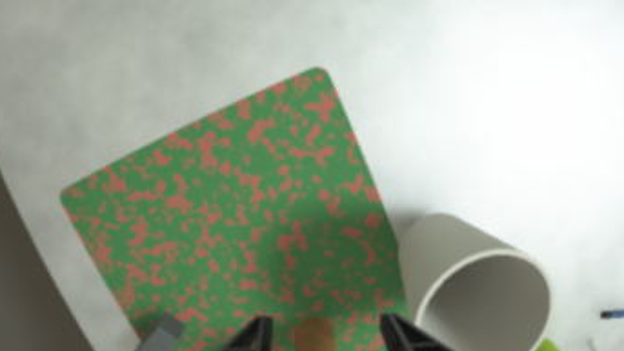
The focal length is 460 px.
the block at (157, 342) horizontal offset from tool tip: 112 millimetres to the left
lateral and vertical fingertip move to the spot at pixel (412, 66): 71 millimetres to the right, then 90 millimetres up
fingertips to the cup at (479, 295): 205 millimetres
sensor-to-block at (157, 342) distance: 331 millimetres
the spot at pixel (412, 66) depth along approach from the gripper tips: 183 millimetres
